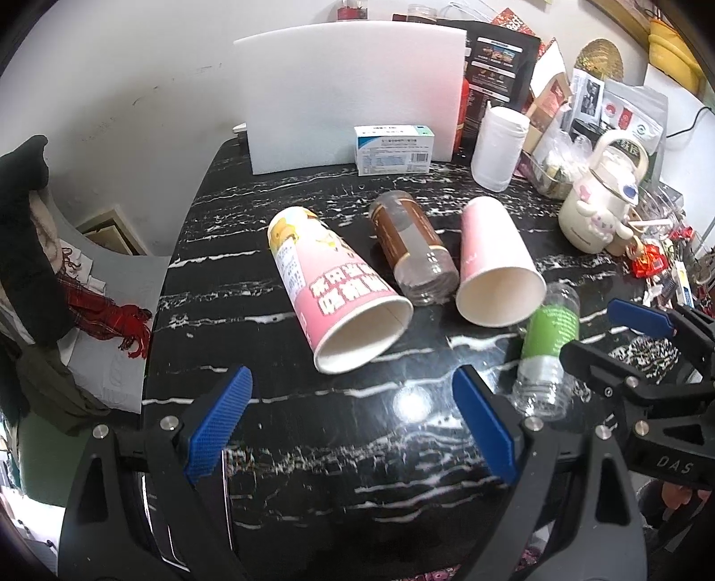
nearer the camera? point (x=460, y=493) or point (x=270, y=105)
Point (x=460, y=493)
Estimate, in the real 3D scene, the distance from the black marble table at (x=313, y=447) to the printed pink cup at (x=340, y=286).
Roughly 14.1 centimetres
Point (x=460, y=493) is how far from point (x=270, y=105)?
Roughly 54.4 centimetres
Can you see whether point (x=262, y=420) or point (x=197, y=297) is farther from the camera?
Point (x=197, y=297)
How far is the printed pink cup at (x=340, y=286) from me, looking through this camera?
Roughly 19.7 centimetres
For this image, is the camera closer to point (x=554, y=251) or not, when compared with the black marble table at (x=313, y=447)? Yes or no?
No
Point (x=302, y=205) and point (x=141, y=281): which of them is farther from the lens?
Point (x=141, y=281)
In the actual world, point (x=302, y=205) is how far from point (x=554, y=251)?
Roughly 37.9 centimetres
